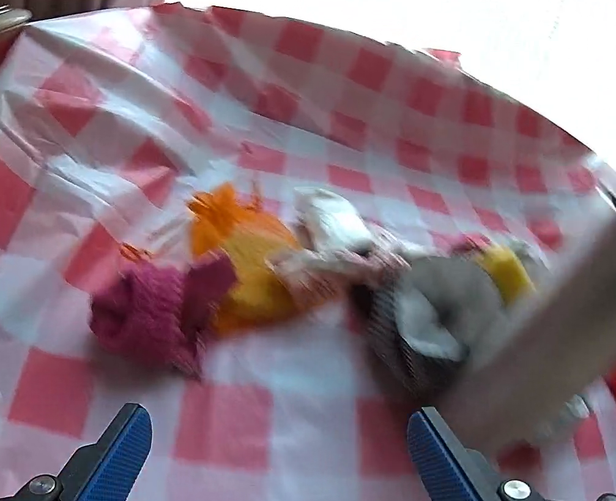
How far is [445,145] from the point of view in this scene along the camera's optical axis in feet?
1.89

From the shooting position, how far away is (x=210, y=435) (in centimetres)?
19.6

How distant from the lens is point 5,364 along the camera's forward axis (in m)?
0.18

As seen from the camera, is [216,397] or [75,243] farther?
[75,243]

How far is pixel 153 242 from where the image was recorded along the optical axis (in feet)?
0.99

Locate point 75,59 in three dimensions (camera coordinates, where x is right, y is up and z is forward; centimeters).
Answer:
(-19.4, 17.6, 25.4)

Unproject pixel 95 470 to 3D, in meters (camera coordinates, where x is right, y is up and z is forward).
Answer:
(-0.049, -0.049, 0.066)

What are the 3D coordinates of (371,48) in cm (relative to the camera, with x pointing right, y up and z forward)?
(9.7, 30.2, 50.2)

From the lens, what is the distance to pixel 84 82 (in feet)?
0.87

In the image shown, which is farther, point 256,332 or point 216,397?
point 256,332

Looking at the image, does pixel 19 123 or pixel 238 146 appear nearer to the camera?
pixel 19 123

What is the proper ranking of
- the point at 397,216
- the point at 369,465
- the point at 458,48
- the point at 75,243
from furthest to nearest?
1. the point at 458,48
2. the point at 397,216
3. the point at 75,243
4. the point at 369,465

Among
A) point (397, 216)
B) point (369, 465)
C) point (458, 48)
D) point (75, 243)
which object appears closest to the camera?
point (369, 465)

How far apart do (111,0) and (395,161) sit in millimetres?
450

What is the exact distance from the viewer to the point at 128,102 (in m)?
0.31

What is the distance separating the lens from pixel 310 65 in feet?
1.66

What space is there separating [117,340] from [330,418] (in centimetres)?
14.2

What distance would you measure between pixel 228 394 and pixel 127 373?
67 millimetres

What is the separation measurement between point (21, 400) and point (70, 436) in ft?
0.14

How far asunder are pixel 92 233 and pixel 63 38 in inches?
7.11

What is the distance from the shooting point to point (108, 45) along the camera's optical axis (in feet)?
0.98

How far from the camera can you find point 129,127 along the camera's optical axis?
30.8 cm

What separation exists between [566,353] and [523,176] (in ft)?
1.78
